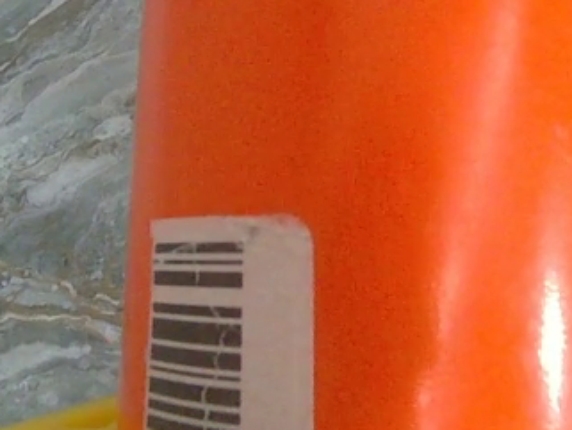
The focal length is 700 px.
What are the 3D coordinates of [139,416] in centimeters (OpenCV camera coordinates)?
(-1.3, 1.8, 6.6)

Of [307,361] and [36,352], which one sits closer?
[307,361]

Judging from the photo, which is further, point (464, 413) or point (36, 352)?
point (36, 352)

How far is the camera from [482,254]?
56 millimetres

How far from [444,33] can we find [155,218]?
0.03 meters

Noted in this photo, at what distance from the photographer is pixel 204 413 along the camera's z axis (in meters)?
0.06

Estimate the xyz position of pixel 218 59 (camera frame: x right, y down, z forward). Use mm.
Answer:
(-6, -14, 61)

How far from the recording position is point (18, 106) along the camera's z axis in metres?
0.33

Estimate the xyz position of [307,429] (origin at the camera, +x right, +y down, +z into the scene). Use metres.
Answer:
(0.002, 0.017, 0.057)

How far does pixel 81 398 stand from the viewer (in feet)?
0.85

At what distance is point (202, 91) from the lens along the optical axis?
0.204 feet

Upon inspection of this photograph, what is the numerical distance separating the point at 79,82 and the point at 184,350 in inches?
11.68

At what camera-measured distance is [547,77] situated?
58 millimetres

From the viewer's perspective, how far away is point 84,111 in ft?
1.07

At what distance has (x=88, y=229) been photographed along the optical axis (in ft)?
0.97

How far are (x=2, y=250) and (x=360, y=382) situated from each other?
26.3 cm

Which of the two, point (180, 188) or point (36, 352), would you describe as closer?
point (180, 188)

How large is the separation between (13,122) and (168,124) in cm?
28.5

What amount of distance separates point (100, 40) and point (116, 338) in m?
0.16

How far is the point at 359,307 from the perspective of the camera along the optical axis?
0.06 meters

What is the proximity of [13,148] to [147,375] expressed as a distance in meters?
0.28
